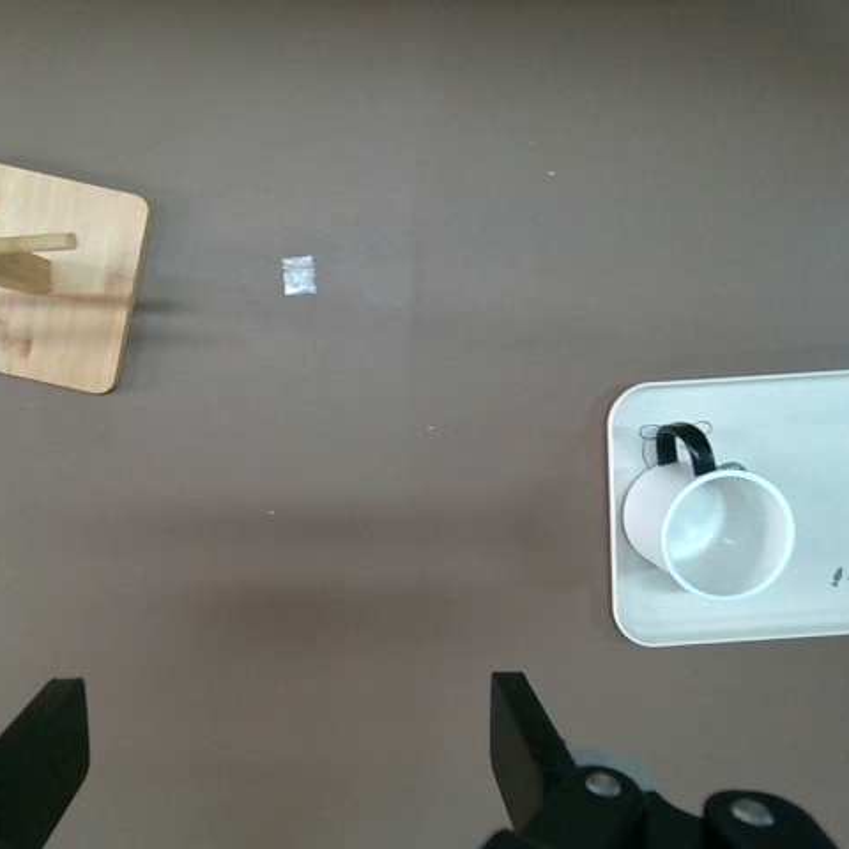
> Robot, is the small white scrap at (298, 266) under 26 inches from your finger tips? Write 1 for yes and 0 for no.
1
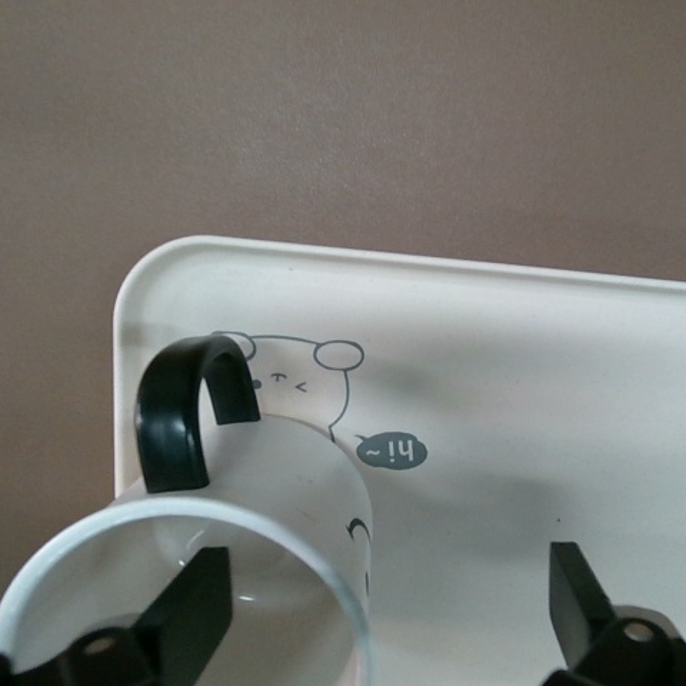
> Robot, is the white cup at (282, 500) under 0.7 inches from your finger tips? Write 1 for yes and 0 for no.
0
